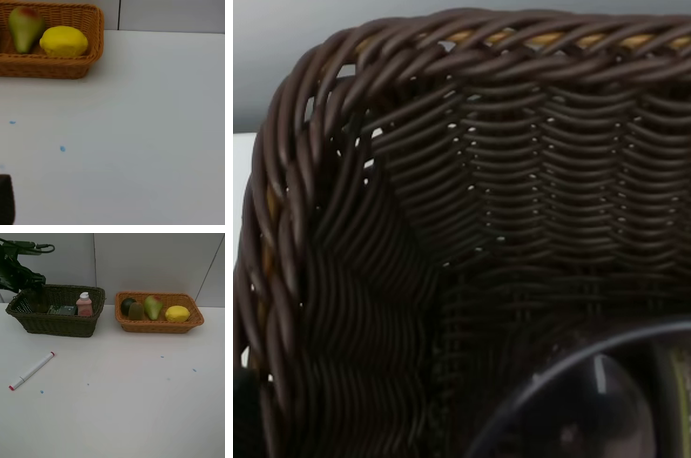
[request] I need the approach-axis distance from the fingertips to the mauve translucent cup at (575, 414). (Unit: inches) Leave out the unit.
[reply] 2.1
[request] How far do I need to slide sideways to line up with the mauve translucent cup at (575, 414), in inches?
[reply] right 1.1
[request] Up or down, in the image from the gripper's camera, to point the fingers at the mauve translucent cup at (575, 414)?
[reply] down
